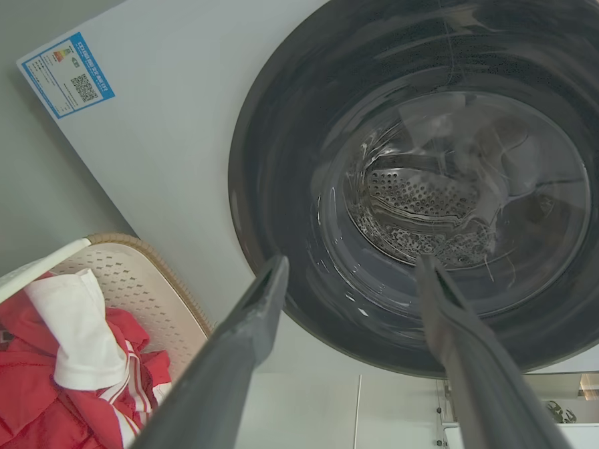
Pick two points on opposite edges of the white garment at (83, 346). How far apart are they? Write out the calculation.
Physical size: about 13.2 cm
Opposite edges: (60, 275), (98, 389)
Apparent size = sqrt((98 - 60)^2 + (389 - 275)^2) = 120 px
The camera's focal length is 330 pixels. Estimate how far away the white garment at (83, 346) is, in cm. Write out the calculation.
Depth = focal length * physical size / apparent size = 330 * 13.2 / 120 = 36.3 cm
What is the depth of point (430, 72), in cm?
28.8
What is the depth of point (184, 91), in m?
0.336
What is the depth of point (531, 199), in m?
0.360
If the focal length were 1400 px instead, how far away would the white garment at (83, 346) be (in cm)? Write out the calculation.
Depth = focal length * physical size / apparent size = 1400 * 13.2 / 120 = 154.0 cm
